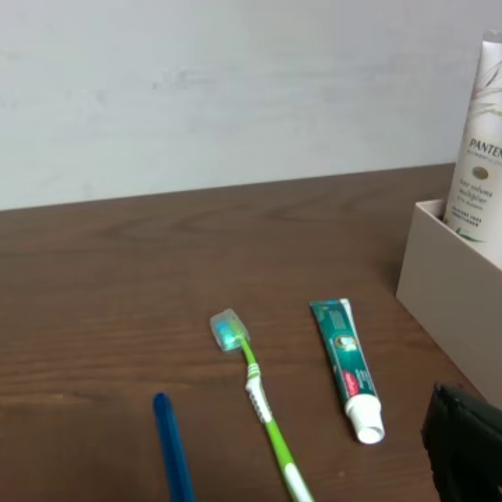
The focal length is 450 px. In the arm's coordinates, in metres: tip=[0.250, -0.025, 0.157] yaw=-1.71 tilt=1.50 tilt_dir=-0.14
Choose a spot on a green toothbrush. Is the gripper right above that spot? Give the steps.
Green toothbrush: pixel (229, 329)
Going straight down, the gripper lands: below the image
Offset right in the image ≈ 0.019 m
Offset up in the image ≈ 0.217 m
Image right, in the arm's axes = (cos(yaw), sin(yaw)) = (cos(-1.71), sin(-1.71)) = (-0.139, -0.990)
Image up, in the arm's axes = (-sin(yaw), cos(yaw)) = (0.990, -0.139)
Move = offset right · image right + offset up · image up = 0.019 · (-0.139, -0.990) + 0.217 · (0.990, -0.139) = (0.212, -0.049) m
Target = tip + move = (0.250, -0.025) + (0.212, -0.049) = (0.462, -0.074) m
Distance to move = √(0.212² + (-0.049)²) = 0.218 m
Lined up (within 0.02 m)? 0.218 ≥ 0.02, so no
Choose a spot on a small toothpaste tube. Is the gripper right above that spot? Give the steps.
Small toothpaste tube: pixel (331, 311)
Going straight down, the gripper lands: below the image
Offset right in the image ≈ 0.102 m
Offset up in the image ≈ 0.227 m
Image right, in the arm's axes = (cos(yaw), sin(yaw)) = (cos(-1.71), sin(-1.71)) = (-0.139, -0.990)
Image up, in the arm's axes = (-sin(yaw), cos(yaw)) = (0.990, -0.139)
Move = offset right · image right + offset up · image up = 0.102 · (-0.139, -0.990) + 0.227 · (0.990, -0.139) = (0.211, -0.133) m
Target = tip + move = (0.250, -0.025) + (0.211, -0.133) = (0.461, -0.158) m
Distance to move = √(0.211² + (-0.133)²) = 0.249 m
Lined up (within 0.02 m)? 0.249 ≥ 0.02, so no
